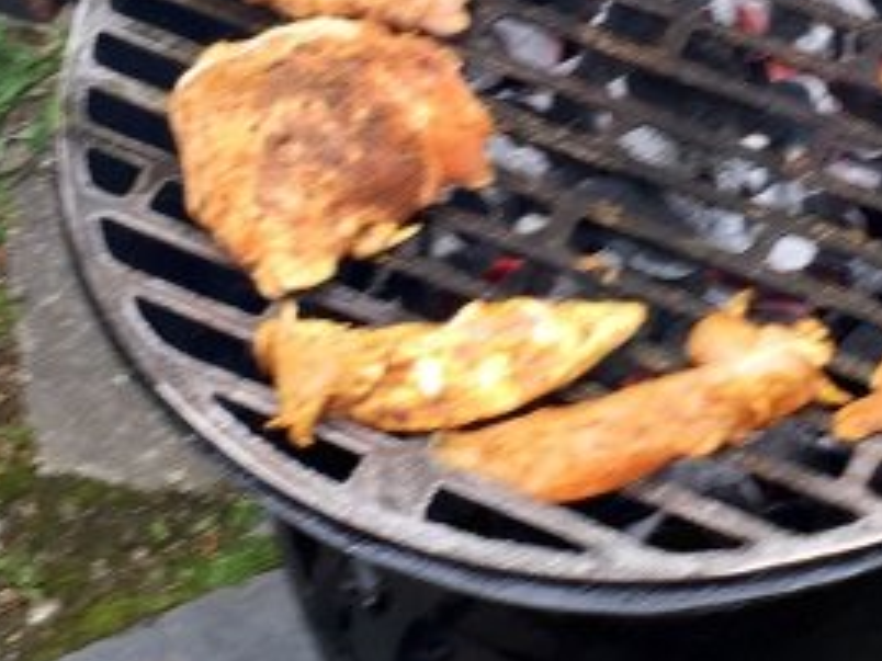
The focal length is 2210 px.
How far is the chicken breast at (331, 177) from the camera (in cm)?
63.7
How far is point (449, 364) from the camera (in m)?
0.59
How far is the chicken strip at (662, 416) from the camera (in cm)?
58.4
